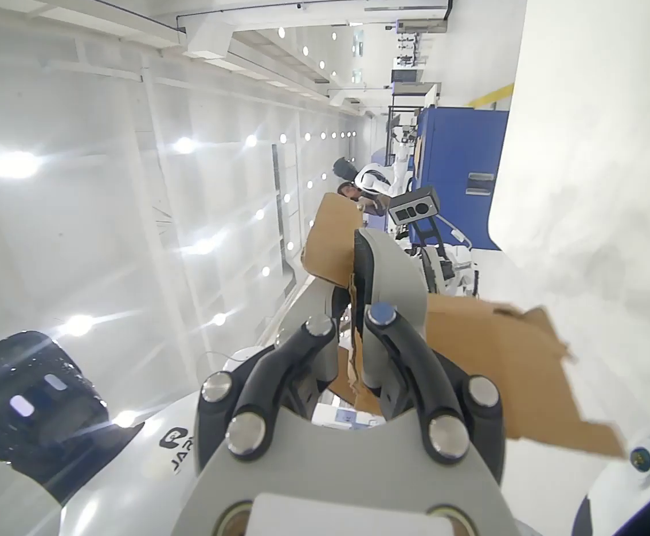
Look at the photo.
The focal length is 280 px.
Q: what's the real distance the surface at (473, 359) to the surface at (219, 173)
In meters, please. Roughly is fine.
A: roughly 4.89 meters
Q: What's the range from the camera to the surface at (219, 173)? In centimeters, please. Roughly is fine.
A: I'd say 442 centimeters.
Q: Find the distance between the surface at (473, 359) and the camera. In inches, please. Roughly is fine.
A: The depth is 5 inches.
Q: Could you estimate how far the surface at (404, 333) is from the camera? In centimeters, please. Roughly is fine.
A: Somewhere near 8 centimeters.
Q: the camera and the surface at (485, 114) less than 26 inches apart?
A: No
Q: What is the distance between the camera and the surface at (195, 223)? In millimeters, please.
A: 4110 millimeters or so.
